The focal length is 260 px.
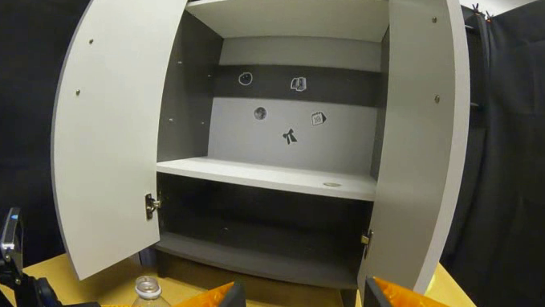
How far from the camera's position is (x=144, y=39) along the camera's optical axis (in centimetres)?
43.1

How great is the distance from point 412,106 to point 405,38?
5.20 inches

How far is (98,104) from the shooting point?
366 mm

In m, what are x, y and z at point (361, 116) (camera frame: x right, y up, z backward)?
(0.244, 0.117, -0.671)

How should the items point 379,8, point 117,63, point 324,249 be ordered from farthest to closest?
point 324,249 > point 379,8 > point 117,63

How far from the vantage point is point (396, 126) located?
14.10 inches

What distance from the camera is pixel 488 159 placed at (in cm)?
89.0

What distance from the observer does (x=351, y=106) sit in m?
0.68

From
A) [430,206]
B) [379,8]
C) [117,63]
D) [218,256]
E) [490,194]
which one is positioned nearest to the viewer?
[430,206]

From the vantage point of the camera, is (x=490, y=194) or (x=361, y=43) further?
(x=490, y=194)

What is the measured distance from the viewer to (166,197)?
60.7cm

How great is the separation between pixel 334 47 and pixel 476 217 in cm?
106.6

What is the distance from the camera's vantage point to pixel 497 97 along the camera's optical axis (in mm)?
864

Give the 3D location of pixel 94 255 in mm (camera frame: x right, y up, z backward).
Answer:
(-348, -207, -366)

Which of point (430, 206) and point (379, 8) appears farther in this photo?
point (379, 8)

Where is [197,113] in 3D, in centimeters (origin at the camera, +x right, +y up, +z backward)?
(-21.5, 13.0, -70.7)

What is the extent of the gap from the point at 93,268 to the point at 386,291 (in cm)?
50.9

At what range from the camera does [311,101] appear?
27.67 inches

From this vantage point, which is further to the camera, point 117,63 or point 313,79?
point 313,79

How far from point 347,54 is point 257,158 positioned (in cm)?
43.6

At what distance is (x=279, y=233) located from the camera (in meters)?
0.73

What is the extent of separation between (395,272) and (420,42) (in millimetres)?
327

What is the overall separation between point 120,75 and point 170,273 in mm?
604
